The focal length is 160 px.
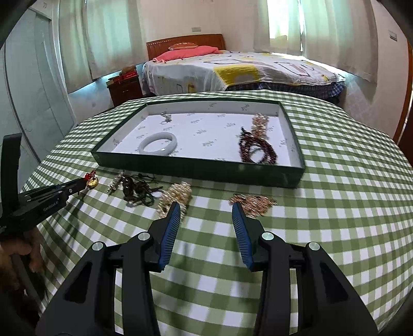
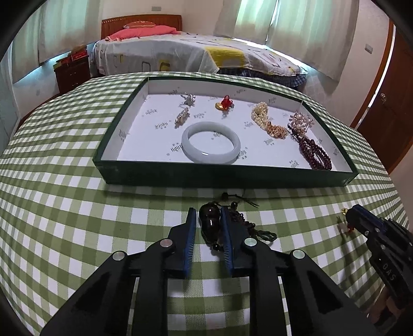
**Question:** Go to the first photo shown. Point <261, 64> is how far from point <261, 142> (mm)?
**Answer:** 700 millimetres

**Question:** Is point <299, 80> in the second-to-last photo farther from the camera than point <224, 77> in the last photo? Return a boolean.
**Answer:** true

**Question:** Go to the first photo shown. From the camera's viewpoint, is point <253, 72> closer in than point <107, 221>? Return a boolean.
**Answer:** false

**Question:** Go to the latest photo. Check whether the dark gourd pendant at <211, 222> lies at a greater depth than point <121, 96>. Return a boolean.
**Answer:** false

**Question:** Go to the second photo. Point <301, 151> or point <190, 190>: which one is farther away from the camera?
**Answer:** point <301, 151>

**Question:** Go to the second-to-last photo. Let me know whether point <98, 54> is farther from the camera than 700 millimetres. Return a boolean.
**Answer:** true

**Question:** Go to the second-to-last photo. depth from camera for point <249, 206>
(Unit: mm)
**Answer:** 163 millimetres

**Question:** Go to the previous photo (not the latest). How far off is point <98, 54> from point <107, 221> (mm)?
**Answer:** 2526 millimetres

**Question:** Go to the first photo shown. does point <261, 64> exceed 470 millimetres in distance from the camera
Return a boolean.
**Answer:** true

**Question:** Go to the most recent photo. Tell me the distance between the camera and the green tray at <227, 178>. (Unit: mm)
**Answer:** 137 millimetres

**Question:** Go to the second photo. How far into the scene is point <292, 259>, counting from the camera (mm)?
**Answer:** 60 millimetres

